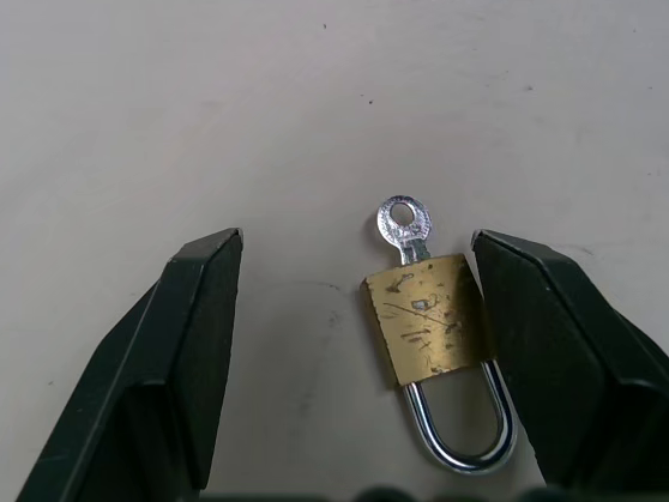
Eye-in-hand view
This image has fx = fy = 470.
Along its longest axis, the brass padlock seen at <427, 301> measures 0.058 m.
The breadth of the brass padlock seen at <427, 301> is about 0.022 m.
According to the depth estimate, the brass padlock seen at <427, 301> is 0.097 m from the camera.
